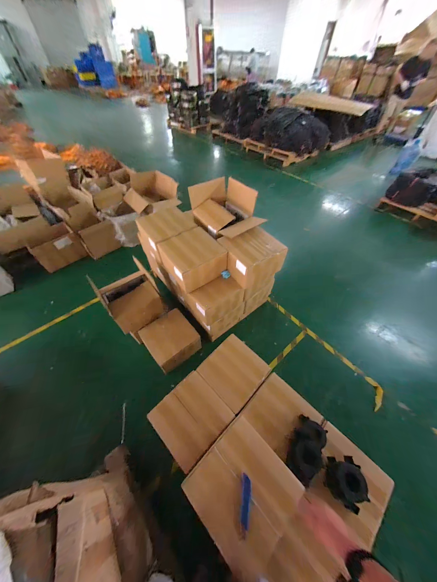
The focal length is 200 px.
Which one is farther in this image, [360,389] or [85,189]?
[85,189]

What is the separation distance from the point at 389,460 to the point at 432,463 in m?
0.222

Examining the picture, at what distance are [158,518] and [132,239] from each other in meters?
2.370

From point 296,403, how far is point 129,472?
91.8cm

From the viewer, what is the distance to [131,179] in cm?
234.0

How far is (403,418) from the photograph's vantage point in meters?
1.369

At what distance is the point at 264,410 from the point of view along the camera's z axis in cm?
99.2

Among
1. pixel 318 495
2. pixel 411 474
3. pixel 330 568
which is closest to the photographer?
pixel 330 568

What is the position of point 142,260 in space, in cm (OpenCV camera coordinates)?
(-101.7, -41.2, 264.9)

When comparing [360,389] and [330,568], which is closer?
[330,568]

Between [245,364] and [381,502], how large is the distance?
784 millimetres

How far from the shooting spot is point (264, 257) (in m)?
1.122

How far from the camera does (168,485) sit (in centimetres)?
103.7

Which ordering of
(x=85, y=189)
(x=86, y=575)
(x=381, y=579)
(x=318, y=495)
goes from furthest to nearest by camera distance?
(x=85, y=189) > (x=318, y=495) > (x=86, y=575) > (x=381, y=579)

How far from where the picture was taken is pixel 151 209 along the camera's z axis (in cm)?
213.4

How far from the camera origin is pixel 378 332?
1820mm

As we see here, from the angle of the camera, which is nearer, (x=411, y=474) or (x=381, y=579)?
(x=381, y=579)

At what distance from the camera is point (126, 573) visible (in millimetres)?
691

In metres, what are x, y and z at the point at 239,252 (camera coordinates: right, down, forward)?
(0.120, -0.225, 1.160)

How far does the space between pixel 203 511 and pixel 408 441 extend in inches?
59.92

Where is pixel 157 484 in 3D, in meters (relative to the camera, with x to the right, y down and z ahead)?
(-0.316, 1.001, 1.027)

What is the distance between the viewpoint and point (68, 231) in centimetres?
205.7

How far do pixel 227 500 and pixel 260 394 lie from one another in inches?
17.66
